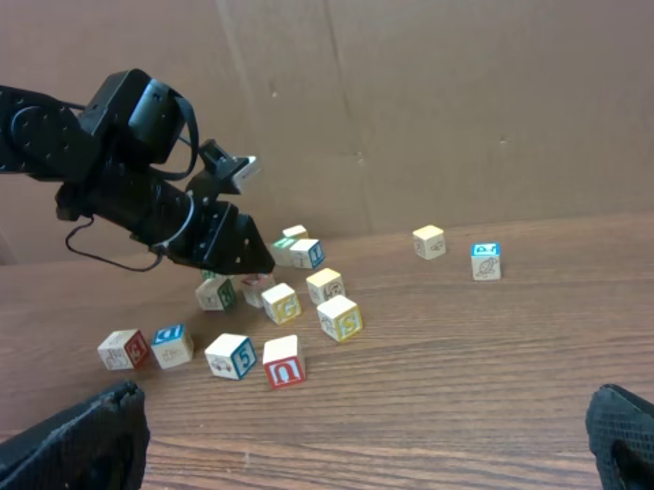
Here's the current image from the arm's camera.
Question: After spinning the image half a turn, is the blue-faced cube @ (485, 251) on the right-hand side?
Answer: No

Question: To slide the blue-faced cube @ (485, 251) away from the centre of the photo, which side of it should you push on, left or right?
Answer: Left

